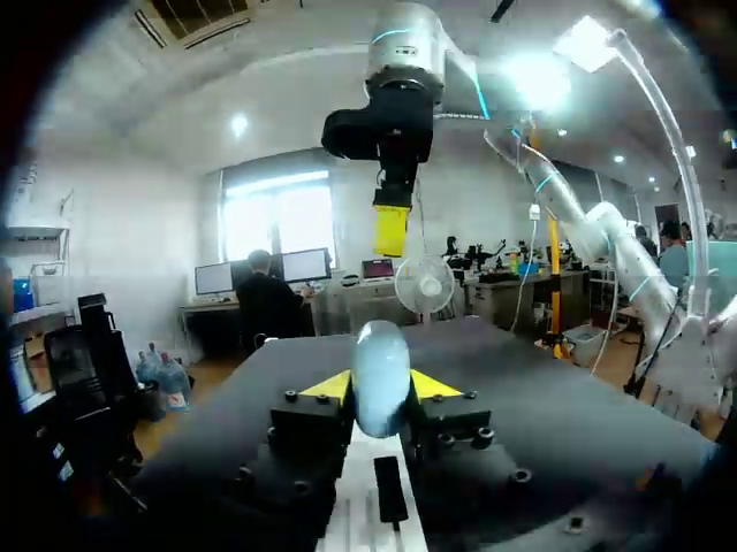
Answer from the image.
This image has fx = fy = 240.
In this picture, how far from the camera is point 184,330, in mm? 2102mm.
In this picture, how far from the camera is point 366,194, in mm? 2814mm.
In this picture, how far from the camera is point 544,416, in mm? 219mm.
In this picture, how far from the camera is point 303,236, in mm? 2883mm.
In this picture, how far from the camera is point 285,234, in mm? 2865mm.
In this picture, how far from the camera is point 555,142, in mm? 2362mm.
